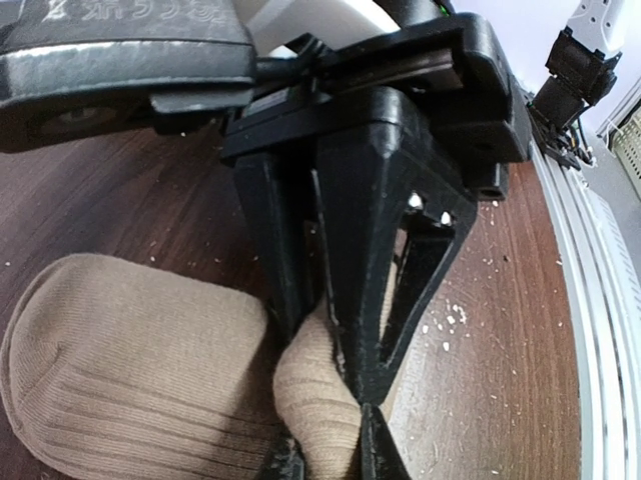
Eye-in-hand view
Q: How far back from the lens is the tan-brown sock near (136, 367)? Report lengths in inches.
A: Its depth is about 4.0 inches.
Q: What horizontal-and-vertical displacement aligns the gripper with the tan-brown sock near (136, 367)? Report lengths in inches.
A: I'd say 2.7 inches left and 0.2 inches up.
